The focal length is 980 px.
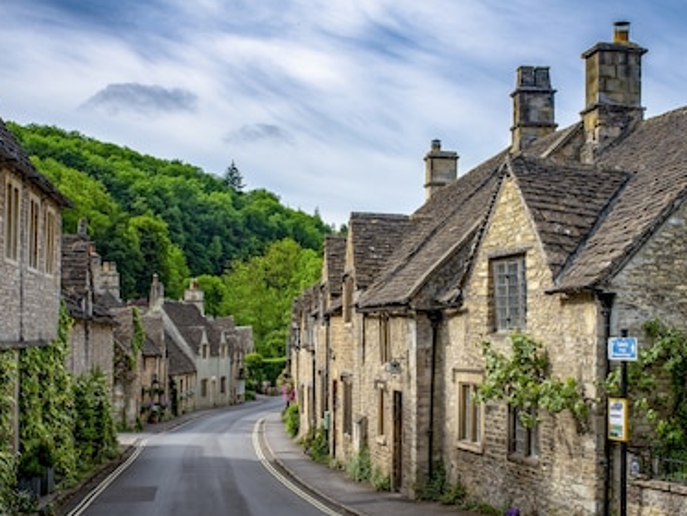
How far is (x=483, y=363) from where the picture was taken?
21.8m

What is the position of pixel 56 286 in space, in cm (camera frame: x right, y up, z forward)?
(-814, -82, 2801)

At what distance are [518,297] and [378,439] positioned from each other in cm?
948

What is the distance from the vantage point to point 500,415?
2088cm

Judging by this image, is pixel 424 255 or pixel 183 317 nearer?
pixel 424 255

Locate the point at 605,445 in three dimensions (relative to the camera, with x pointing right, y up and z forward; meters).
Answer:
(4.46, -3.19, 16.59)

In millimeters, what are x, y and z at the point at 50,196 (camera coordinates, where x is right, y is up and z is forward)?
(-7903, 1659, 26760)

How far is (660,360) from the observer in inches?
659

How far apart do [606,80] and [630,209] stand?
7.65m

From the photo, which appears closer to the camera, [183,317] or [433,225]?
[433,225]

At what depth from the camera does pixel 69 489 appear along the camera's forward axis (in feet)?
84.5

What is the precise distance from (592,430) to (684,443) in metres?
1.56

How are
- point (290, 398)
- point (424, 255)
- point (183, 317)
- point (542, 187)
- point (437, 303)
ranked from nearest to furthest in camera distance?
point (542, 187), point (437, 303), point (424, 255), point (290, 398), point (183, 317)

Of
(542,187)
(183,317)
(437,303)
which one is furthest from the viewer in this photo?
(183,317)

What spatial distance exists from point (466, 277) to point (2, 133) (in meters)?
11.3

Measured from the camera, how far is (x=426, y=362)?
24427 mm

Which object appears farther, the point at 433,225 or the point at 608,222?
the point at 433,225

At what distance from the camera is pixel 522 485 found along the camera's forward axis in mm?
19537

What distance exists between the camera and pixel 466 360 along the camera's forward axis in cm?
2282

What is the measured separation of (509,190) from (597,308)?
4584 millimetres

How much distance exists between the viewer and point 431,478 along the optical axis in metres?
24.2

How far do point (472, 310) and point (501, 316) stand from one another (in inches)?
53.0

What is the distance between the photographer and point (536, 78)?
32.4 metres
